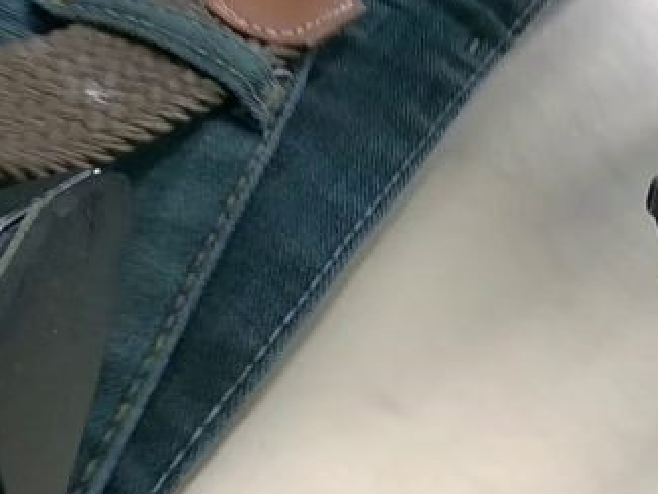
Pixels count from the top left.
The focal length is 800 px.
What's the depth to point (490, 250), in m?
I'd say 0.173 m.

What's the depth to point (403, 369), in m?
I'd say 0.154 m.

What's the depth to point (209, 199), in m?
I'd say 0.142 m.

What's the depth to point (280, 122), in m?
I'd say 0.155 m.

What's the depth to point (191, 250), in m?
I'd say 0.138 m.

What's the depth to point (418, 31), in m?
I'd say 0.178 m.

